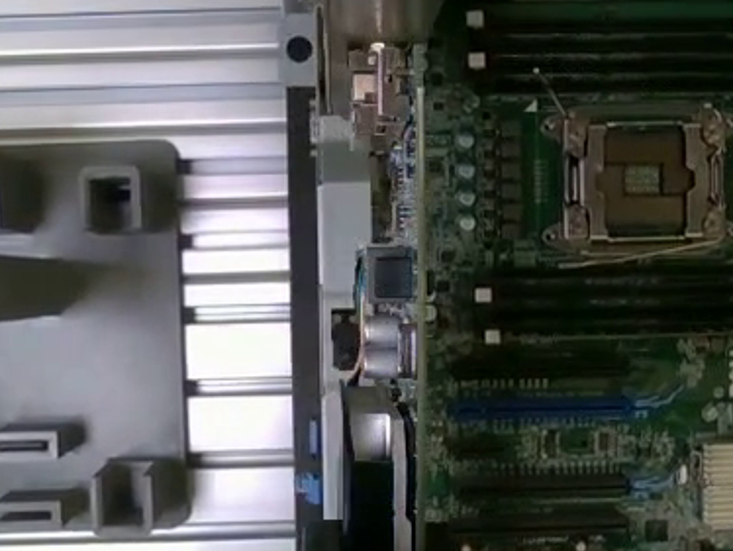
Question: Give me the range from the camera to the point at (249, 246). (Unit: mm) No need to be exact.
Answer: 414 millimeters

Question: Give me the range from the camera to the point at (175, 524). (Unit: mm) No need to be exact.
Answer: 402 millimeters

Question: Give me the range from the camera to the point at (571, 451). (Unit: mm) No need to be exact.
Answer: 401 millimeters

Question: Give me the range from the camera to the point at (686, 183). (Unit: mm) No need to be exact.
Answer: 404 millimeters

